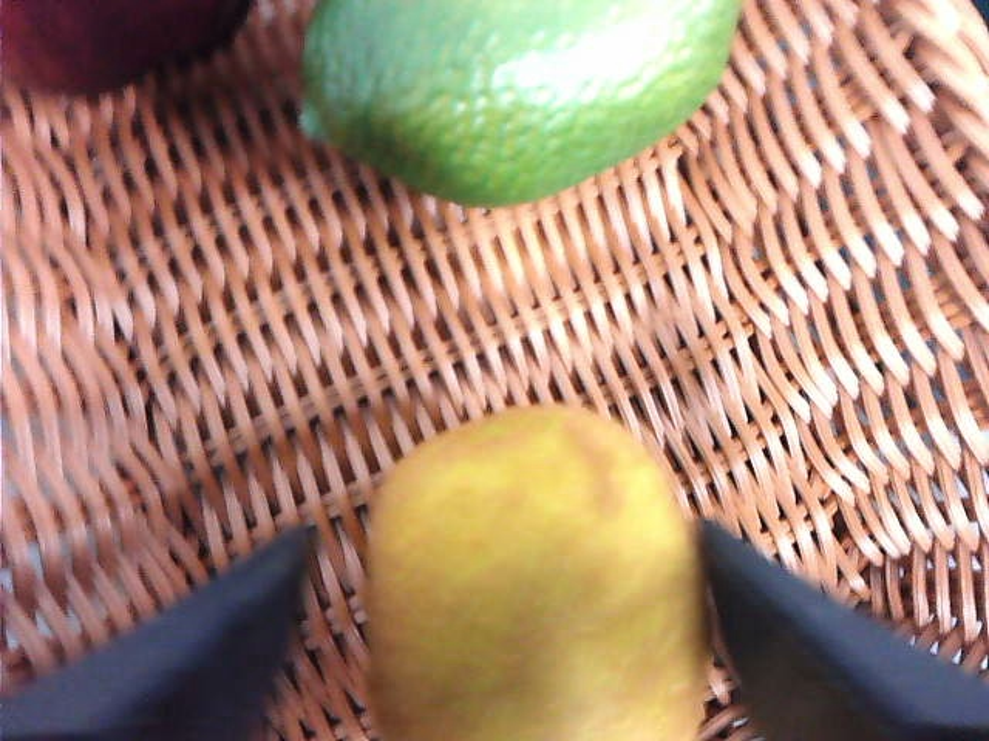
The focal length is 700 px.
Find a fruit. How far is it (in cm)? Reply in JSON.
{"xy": [536, 605], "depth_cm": 9.7}
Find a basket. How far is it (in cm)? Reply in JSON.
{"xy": [244, 320], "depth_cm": 14.9}
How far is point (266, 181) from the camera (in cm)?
15.3
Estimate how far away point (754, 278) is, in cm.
15.5
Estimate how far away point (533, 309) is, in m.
0.157
